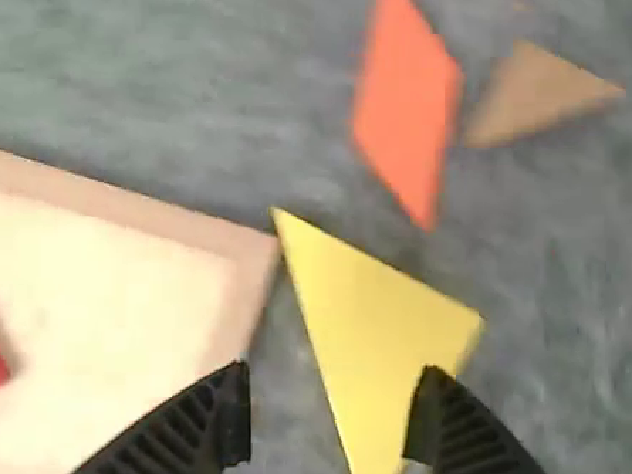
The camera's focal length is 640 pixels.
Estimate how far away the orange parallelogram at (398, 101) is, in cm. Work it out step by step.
Real size ≈ 3.1 cm
Edges: (356, 94), (458, 112)
Size in the image = √((458 − 356)² + (112 − 94)²) = 104 px
Distance from the camera = focal length × real size ÷ size in the image = 640 × 3.1 ÷ 104 = 19.1 cm
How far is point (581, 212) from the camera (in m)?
0.193
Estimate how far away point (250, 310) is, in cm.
18.6
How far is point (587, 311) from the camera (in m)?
0.192
